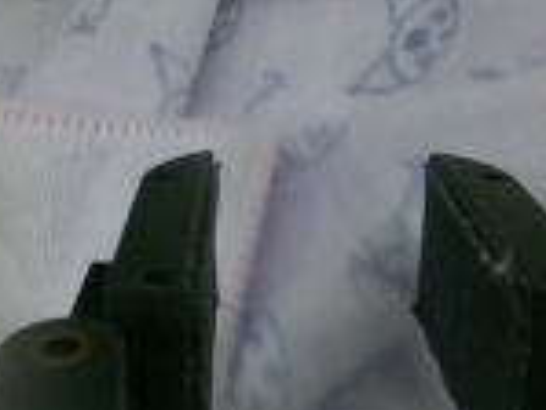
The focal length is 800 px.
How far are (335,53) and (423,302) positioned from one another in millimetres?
102

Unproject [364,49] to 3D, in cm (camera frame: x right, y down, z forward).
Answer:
(2.3, -3.9, 19.9)

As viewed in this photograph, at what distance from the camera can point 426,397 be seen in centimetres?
14.5

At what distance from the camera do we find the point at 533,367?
77 mm

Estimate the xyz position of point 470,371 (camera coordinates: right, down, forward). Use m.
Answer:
(0.022, 0.018, 0.089)

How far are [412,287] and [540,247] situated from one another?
0.244ft

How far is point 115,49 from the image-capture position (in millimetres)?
208

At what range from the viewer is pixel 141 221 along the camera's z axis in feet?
0.295

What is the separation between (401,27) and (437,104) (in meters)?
0.030

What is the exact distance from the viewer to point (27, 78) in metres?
0.214

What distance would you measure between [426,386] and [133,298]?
0.085 metres

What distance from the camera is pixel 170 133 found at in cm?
19.2

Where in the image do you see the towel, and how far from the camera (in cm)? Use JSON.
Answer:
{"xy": [500, 45], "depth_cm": 18.2}

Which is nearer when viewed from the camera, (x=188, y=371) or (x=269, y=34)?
(x=188, y=371)

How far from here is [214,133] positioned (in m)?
0.190

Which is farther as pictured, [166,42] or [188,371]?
[166,42]

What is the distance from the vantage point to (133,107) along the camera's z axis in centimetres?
19.8
